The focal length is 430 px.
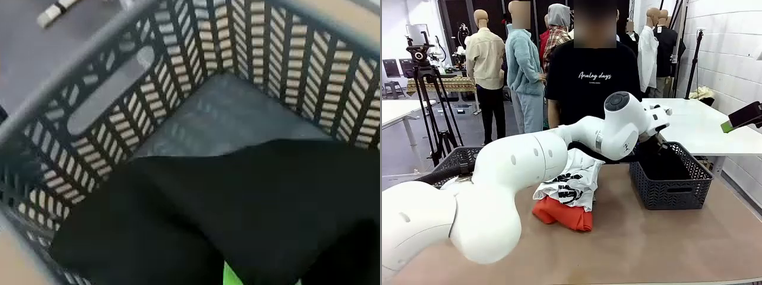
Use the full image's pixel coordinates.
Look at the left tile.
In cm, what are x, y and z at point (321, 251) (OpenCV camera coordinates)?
(3.9, 3.3, 12.1)

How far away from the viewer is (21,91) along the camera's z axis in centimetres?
157.7

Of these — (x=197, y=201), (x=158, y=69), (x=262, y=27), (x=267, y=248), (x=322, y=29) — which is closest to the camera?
(x=267, y=248)

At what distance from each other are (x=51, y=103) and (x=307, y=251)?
0.19m

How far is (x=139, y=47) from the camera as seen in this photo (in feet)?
0.95

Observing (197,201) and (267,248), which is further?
(197,201)

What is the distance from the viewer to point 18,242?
0.21 metres

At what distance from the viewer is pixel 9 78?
161.9 centimetres

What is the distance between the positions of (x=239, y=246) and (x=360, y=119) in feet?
0.68

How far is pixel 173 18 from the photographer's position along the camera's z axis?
0.30 metres

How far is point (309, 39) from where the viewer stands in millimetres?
270

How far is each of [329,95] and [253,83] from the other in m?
0.09

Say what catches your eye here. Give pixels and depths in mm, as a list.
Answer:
- grey basket [239,29]: 321 mm

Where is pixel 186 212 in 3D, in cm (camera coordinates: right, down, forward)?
(-0.1, 2.3, 14.2)

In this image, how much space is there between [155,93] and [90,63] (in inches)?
3.16

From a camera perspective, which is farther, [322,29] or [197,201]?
[322,29]

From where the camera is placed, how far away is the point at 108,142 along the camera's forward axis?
327mm

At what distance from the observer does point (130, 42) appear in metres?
0.28
